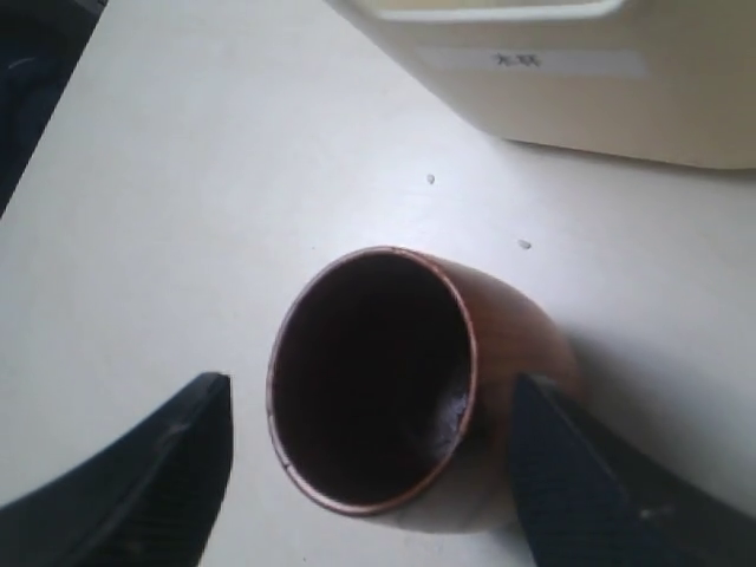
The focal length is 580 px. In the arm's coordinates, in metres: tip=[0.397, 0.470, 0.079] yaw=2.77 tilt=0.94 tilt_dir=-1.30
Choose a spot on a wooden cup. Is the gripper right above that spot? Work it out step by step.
Wooden cup: at (403, 347)
Spot straight below the gripper: (552, 435)
Error right in the image ~ -0.039 m
Error up in the image ~ 0.028 m
Image right, in the arm's axes = (cos(yaw), sin(yaw)) = (cos(2.77), sin(2.77)) = (-0.932, 0.363)
Image up, in the arm's axes = (-sin(yaw), cos(yaw)) = (-0.363, -0.932)
Move = error right * image right + error up * image up = -0.039 * (-0.932, 0.363) + 0.028 * (-0.363, -0.932) = (0.026, -0.040) m
New position = tip + move = (0.397, 0.470) + (0.026, -0.040) = (0.423, 0.430) m
Distance to move = sqrt(0.026**2 + (-0.040)**2) = 0.048 m
Lined up (within 0.02 m)? 0.048 >= 0.02, so no
